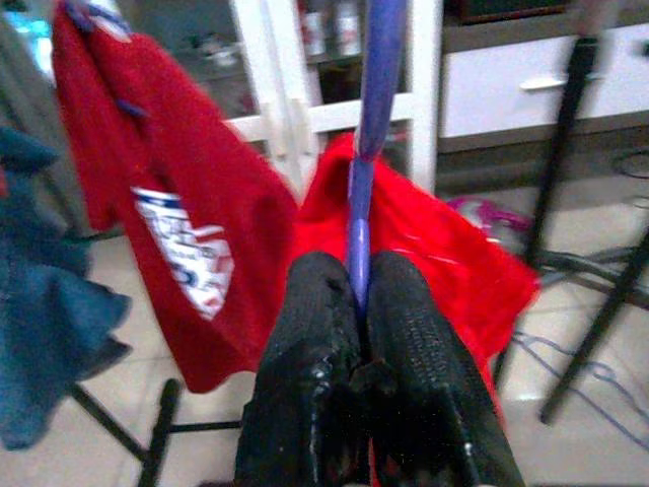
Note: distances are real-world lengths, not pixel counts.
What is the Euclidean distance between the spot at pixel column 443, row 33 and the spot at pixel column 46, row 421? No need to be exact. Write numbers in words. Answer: thirty-eight inches
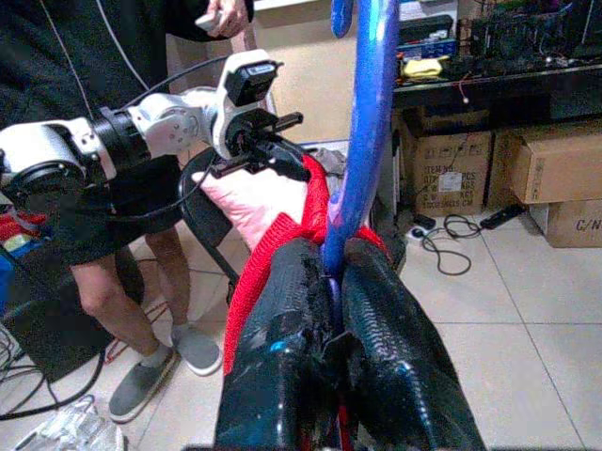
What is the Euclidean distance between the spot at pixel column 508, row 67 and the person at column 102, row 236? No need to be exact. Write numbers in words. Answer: fifty inches
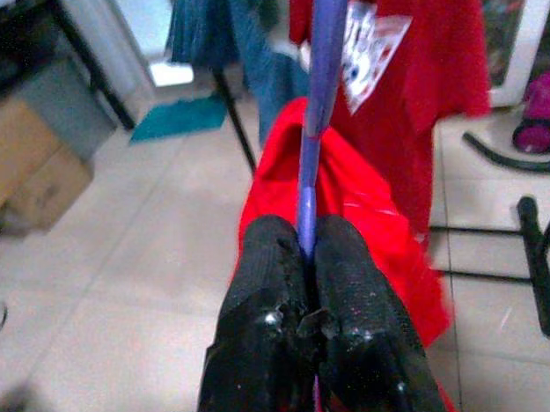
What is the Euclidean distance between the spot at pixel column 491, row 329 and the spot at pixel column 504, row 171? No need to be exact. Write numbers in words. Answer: twenty inches
